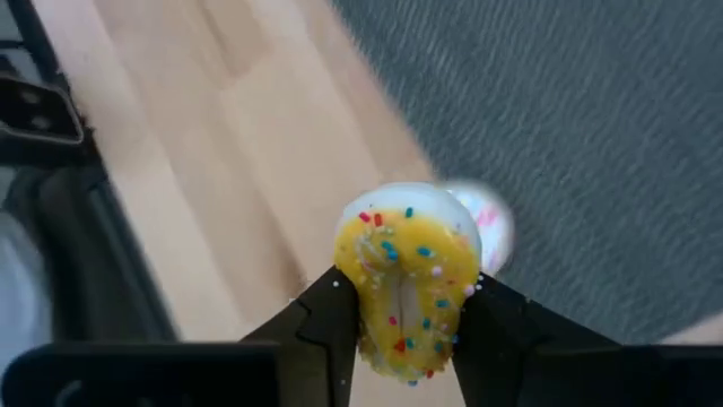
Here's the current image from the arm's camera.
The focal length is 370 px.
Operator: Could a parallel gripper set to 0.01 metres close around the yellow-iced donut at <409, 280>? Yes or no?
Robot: No
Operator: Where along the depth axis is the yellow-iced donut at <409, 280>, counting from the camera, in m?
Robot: 0.078 metres
